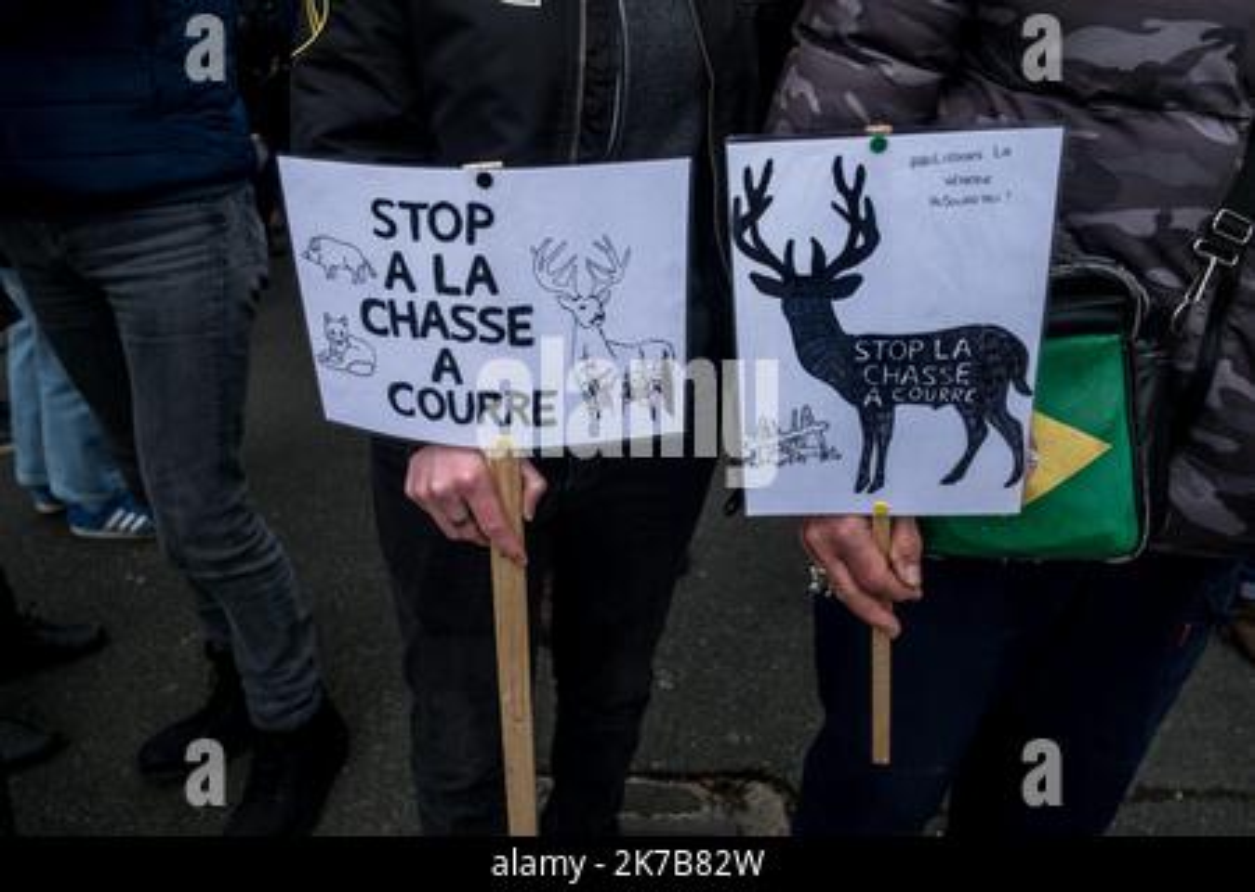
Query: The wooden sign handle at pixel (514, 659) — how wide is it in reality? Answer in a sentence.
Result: The breadth of the wooden sign handle at pixel (514, 659) is about 0.03 m.
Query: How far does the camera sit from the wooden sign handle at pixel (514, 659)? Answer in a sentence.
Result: In camera coordinates, the wooden sign handle at pixel (514, 659) has a depth of 1.69 m.
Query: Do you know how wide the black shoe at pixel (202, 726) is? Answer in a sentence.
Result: From the image, the width of the black shoe at pixel (202, 726) is estimated at 0.09 m.
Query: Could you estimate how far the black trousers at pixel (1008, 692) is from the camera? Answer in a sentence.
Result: The black trousers at pixel (1008, 692) has a depth from the camera of 1.88 m.
